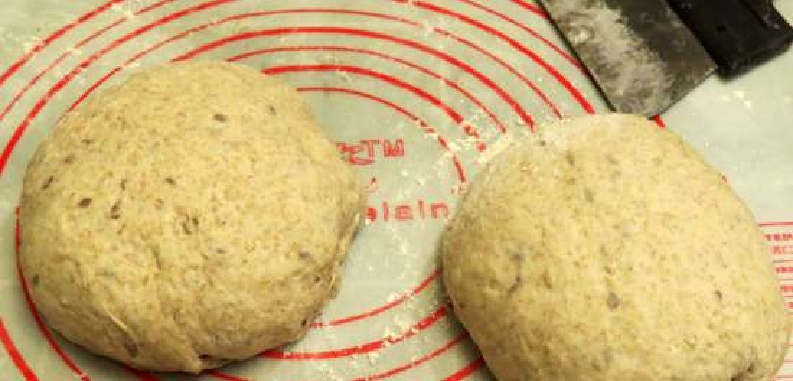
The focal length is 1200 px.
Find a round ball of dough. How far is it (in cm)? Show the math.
Position in the image: (186, 218)
Endpoints: (22, 267), (351, 169)
Apparent span = sqrt((351 - 22)^2 + (267 - 169)^2) = 343 px
Actual span: about 14.8 cm
Depth = focal length * actual span / apparent span = 1200 * 14.8 / 343 = 51.8 cm
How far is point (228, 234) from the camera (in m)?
0.51
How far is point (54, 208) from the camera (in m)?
0.51
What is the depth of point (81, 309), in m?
0.51
